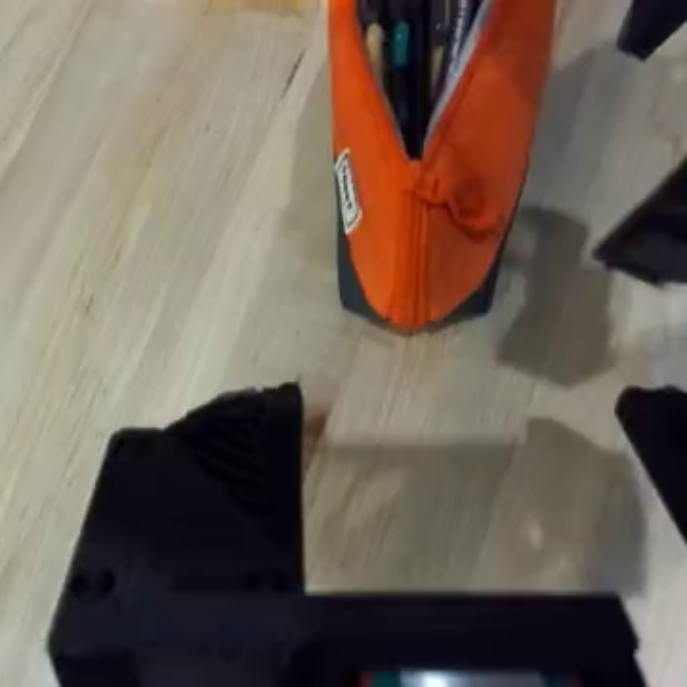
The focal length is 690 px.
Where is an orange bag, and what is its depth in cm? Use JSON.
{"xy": [426, 208], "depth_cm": 28.1}
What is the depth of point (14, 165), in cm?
40.8
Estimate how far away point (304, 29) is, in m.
0.41
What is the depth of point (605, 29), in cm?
38.4
